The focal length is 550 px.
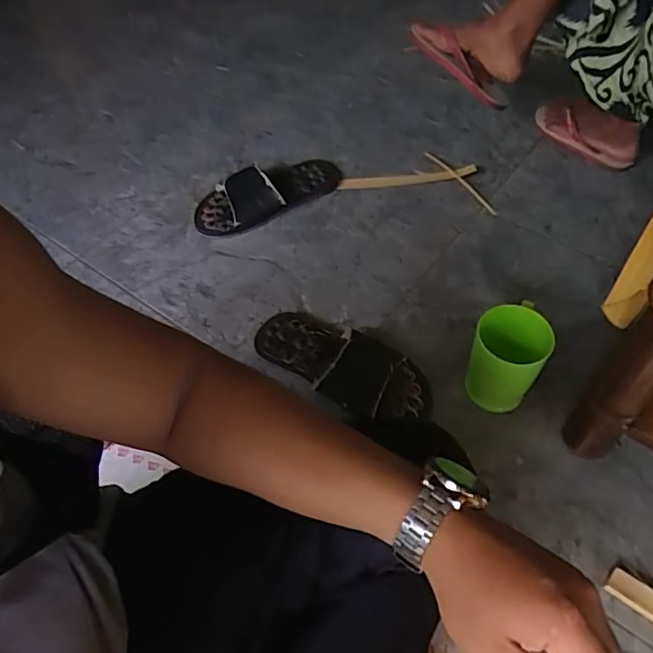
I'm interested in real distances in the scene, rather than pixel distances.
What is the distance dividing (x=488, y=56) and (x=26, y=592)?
97.3cm

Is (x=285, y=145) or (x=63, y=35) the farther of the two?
(x=63, y=35)

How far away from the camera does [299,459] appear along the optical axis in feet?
1.259

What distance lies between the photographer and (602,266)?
2.944ft

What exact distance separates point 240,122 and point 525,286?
2.326 ft

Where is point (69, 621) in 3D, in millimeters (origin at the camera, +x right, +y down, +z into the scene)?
(-181, 208, 386)

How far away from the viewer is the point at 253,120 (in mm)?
1183

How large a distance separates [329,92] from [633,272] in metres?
0.854

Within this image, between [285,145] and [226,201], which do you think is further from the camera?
[285,145]

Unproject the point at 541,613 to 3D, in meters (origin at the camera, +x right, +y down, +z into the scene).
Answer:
(0.115, 0.153, 0.292)

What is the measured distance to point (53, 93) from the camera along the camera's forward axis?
52.24 inches

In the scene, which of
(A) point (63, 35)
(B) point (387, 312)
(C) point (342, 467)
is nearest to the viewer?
(C) point (342, 467)

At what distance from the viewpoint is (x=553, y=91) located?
3.713 ft

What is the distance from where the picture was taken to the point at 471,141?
3.619ft

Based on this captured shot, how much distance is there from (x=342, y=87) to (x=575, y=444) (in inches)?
37.18

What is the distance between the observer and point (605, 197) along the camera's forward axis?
0.997 meters

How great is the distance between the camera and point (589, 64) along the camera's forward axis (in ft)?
3.082

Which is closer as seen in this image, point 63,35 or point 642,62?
point 642,62

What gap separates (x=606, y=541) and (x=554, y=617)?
1.339 feet

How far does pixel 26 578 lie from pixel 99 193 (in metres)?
0.839

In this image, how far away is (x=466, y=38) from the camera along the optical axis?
0.930m

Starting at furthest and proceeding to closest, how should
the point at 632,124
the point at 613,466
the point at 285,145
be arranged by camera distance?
the point at 285,145 → the point at 632,124 → the point at 613,466

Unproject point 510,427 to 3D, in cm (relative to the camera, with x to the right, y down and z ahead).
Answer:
(24.7, 13.5, 73.4)
